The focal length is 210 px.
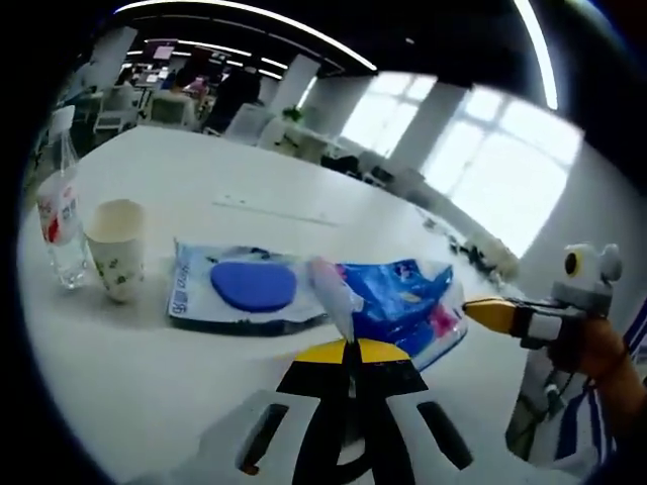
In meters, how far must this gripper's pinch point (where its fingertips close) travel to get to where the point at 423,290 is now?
0.078

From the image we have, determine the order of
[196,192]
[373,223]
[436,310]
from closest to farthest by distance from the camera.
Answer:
[436,310]
[196,192]
[373,223]

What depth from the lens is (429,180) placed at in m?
2.609

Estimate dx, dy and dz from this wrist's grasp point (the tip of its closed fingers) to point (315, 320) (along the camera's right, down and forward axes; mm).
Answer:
(-33, 37, 127)

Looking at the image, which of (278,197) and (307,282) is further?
(278,197)

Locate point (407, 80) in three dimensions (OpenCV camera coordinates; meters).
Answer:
(1.131, -3.037, 2.859)

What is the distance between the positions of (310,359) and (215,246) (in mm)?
225

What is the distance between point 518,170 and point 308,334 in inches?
102.82

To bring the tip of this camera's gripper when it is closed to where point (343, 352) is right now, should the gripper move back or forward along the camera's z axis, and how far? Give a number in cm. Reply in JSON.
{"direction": "back", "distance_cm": 2.7}

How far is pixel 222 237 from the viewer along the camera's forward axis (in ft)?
0.927

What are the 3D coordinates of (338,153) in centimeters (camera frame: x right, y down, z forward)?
(-9.9, -138.9, 289.3)

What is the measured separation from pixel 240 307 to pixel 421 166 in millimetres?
3024

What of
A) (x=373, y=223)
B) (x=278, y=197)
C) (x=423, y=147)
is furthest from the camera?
(x=423, y=147)

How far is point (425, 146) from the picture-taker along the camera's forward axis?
265.3 cm

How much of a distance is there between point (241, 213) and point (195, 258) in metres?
0.167

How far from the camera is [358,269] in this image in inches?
6.22

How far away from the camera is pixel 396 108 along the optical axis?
306.1 cm

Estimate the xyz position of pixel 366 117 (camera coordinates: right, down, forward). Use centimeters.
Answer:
(41.7, -255.3, 360.5)

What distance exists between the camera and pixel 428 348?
139 mm

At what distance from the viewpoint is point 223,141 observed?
68.6 centimetres

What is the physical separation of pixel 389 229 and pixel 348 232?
233 millimetres

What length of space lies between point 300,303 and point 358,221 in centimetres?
40.4

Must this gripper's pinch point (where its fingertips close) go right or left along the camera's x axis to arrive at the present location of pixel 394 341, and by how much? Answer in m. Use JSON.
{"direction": "right", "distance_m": 0.036}

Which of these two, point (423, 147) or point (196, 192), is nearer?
point (196, 192)

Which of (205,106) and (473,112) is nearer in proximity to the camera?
(205,106)

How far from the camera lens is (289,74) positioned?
3.855 meters

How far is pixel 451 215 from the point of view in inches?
91.21
